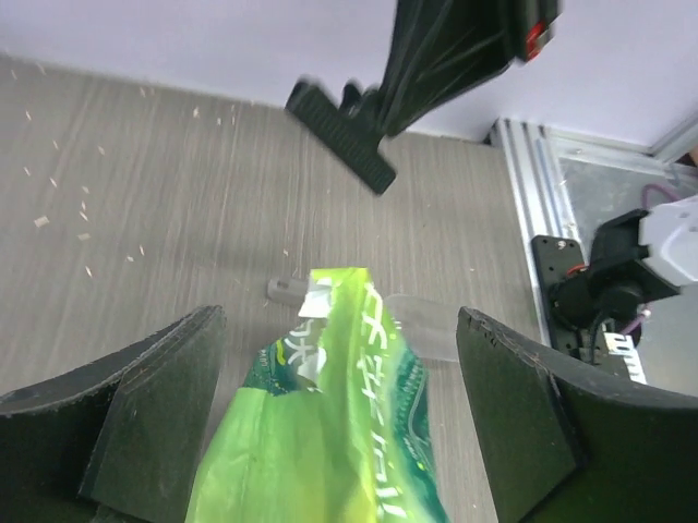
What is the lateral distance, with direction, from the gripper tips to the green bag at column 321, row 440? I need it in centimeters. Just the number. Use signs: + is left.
1.2
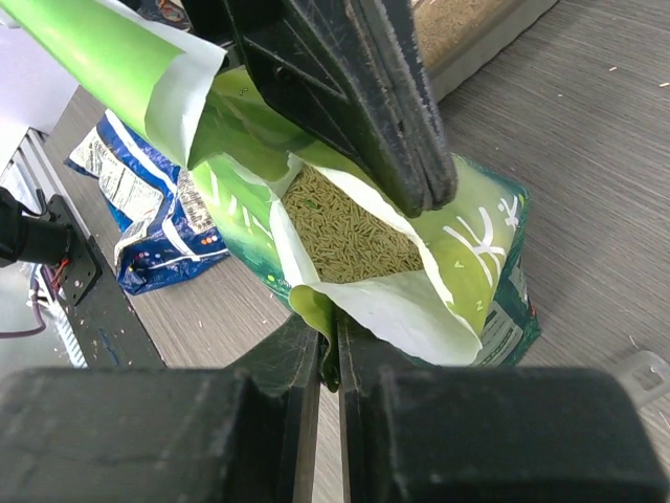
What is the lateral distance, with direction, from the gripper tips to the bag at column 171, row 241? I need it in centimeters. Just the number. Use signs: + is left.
16.9
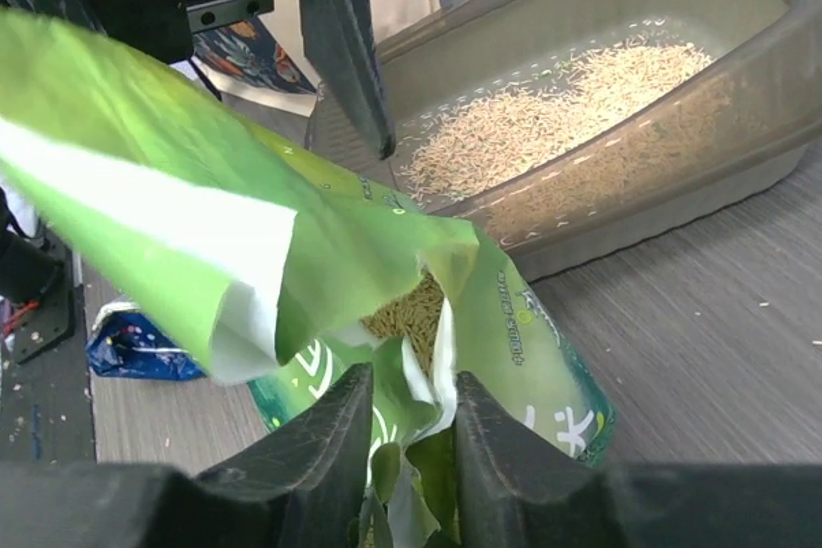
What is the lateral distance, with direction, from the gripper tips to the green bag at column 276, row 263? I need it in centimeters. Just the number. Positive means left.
3.0
